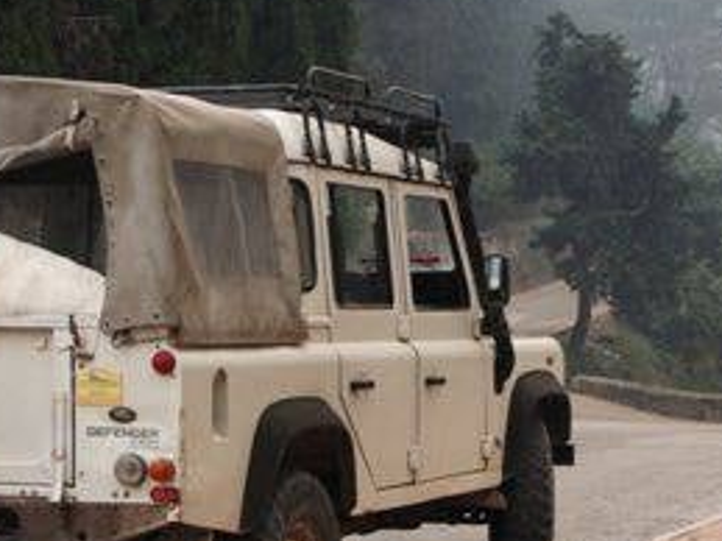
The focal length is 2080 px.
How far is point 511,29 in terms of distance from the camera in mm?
73483

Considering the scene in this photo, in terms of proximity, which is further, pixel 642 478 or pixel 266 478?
pixel 642 478

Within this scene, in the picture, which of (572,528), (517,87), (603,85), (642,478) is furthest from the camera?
(517,87)

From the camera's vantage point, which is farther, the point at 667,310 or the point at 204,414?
the point at 667,310

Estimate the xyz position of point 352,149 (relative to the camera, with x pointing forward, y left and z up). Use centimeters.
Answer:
(928, 4, 54)

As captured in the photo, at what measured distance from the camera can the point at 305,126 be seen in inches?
349

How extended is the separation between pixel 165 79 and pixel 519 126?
30.4m

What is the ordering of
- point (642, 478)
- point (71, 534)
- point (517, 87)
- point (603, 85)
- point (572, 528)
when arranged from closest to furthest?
point (71, 534) → point (572, 528) → point (642, 478) → point (603, 85) → point (517, 87)

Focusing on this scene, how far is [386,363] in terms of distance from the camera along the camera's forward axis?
29.5ft

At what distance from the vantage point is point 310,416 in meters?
8.05

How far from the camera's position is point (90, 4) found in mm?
26471

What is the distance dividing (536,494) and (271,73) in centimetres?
2304

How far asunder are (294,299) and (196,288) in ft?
2.98

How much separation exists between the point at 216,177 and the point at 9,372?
3.82ft

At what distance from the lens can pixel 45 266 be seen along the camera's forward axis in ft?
25.3

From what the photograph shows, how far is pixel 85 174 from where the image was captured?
28.2ft

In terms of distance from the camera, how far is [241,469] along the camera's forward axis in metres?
7.55

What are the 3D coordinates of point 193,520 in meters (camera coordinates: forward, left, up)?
(7.22, 0.58, -0.87)

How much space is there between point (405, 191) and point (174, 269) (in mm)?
2510

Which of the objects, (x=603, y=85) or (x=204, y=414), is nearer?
(x=204, y=414)

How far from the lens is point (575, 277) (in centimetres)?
5520

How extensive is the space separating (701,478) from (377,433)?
354 inches

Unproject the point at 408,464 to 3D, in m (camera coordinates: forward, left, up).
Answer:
(9.18, -0.21, -0.86)
